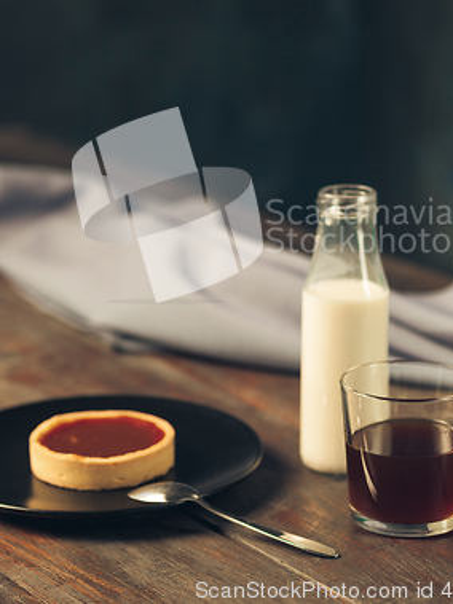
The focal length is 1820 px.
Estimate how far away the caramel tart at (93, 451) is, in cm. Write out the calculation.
Edge pixels: (28, 450), (175, 450)
Actual size parallel to the image plane ≈ 9.3 cm
Apparent size = 175 - 28 = 147 px
Distance from the camera = focal length * actual size / apparent size = 1820 * 9.3 / 147 = 115.1 cm
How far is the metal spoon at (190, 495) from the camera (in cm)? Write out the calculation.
Edge pixels: (132, 489), (336, 552)
Actual size parallel to the image plane ≈ 13.0 cm
Apparent size = sqrt((336 - 132)^2 + (552 - 489)^2) = 214 px
Distance from the camera = focal length * actual size / apparent size = 1820 * 13.0 / 214 = 110.6 cm
